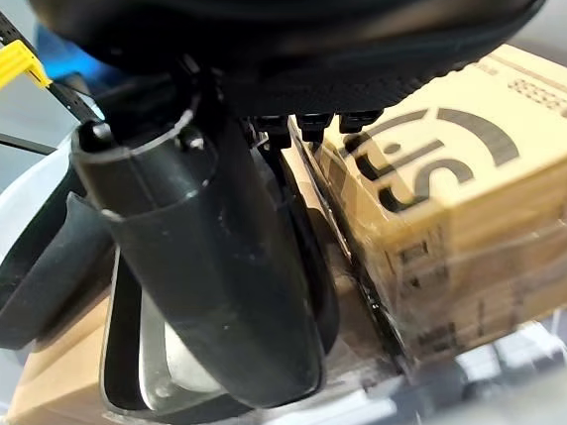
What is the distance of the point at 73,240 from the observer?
8.78 inches

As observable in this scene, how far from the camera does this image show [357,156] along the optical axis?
167 millimetres

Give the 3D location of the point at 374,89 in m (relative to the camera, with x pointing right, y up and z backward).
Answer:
(0.019, 0.026, -0.063)

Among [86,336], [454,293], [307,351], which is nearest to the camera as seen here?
[307,351]

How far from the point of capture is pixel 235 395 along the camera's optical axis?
0.089 m

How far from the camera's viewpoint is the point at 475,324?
175 millimetres

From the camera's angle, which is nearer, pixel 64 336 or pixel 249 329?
pixel 249 329

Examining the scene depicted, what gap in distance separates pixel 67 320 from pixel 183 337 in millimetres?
242

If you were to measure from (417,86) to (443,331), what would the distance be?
6.30 inches

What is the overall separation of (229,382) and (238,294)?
0.036 metres

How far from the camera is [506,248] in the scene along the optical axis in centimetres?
13.9

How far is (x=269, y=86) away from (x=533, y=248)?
153mm

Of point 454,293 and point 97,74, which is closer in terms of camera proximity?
point 97,74

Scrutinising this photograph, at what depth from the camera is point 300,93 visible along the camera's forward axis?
0.062 meters

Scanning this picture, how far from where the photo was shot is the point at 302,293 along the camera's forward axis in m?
0.079

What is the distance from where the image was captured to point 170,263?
5.7cm

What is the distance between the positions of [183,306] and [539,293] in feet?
0.638

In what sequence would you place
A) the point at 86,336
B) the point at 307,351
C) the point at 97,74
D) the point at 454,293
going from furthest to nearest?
the point at 86,336, the point at 454,293, the point at 307,351, the point at 97,74

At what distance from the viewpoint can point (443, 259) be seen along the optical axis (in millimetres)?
138

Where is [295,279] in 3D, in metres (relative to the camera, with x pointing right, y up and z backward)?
(0.003, -0.017, -0.075)

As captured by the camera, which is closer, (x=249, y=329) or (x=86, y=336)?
(x=249, y=329)

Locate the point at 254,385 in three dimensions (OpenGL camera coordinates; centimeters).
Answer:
(-0.8, -4.9, -8.3)
